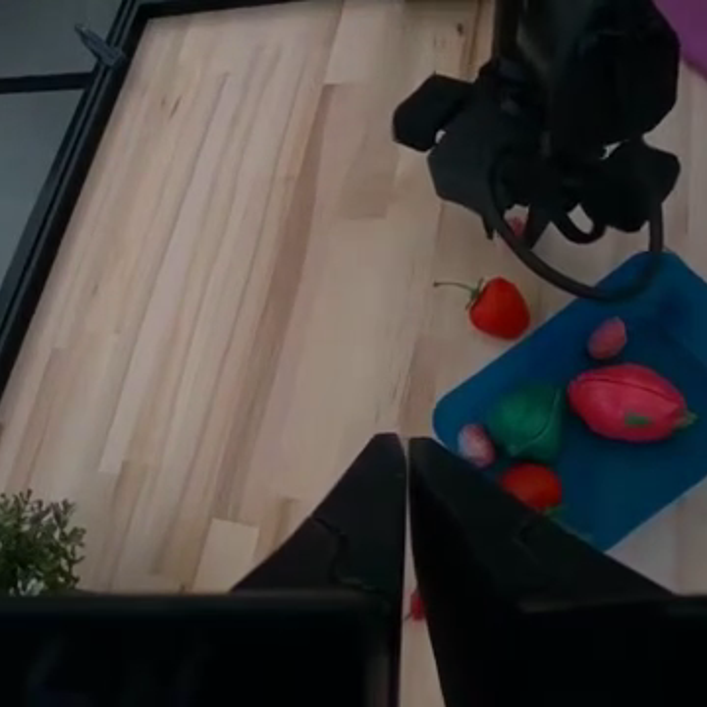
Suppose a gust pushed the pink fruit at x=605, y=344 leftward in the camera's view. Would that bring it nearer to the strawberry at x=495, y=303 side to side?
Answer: yes
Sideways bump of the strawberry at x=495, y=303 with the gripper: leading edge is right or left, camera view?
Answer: right
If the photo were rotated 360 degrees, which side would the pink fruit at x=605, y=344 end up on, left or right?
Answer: right
